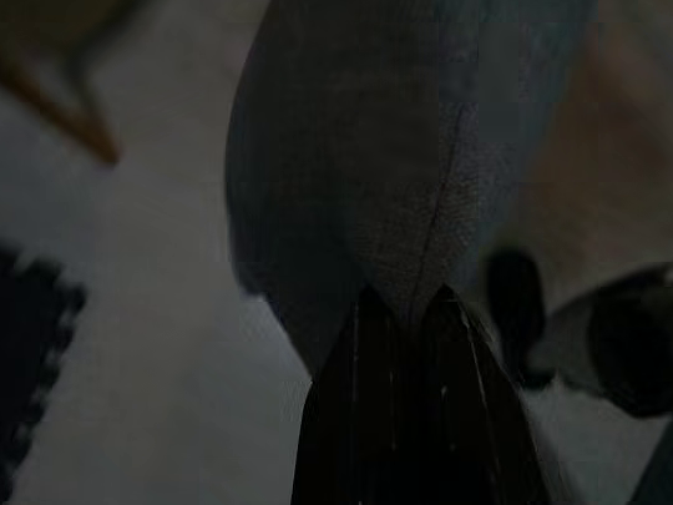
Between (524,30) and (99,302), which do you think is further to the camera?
(99,302)

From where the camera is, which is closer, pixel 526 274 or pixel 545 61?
pixel 545 61

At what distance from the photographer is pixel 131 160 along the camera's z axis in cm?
60.4

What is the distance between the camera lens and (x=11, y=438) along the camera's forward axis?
0.611 metres

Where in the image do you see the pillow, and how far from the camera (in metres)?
(384, 131), 0.102 metres

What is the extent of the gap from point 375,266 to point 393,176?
0.059ft

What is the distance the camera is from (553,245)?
644 mm

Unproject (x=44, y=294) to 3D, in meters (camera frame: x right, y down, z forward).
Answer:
(-0.338, 0.049, 0.607)

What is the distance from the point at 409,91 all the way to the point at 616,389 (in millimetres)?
305

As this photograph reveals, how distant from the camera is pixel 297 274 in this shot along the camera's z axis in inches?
5.14

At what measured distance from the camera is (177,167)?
611 mm

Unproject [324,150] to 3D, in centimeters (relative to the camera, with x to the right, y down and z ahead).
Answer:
(-0.3, -2.3, 11.3)

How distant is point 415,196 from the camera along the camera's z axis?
92 mm

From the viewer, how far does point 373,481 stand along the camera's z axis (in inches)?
2.49

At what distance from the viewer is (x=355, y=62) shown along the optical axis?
114 mm

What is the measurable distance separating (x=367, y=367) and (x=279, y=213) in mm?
67

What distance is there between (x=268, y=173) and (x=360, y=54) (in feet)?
0.137

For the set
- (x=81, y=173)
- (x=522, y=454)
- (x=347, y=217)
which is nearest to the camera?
(x=522, y=454)
